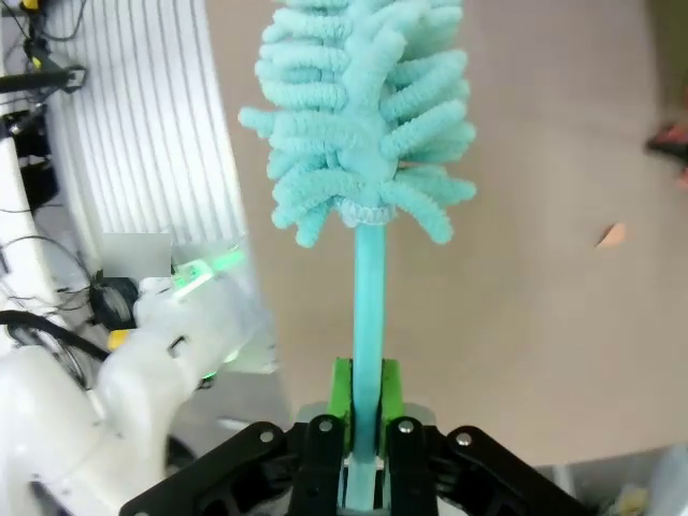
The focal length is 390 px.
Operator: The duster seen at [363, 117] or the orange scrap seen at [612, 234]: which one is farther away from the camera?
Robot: That's the orange scrap.
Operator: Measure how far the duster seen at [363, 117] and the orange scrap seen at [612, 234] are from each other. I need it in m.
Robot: 0.317 metres or so.
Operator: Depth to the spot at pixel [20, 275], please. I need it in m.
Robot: About 0.601 metres from the camera.
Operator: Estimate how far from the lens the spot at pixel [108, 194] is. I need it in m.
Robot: Close to 0.597 metres.
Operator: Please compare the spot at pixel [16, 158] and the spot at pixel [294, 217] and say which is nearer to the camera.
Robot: The spot at pixel [294, 217].
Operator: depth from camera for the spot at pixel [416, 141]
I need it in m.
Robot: Maybe 0.099 metres.
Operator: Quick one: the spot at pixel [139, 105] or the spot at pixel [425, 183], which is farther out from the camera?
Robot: That would be the spot at pixel [139, 105].
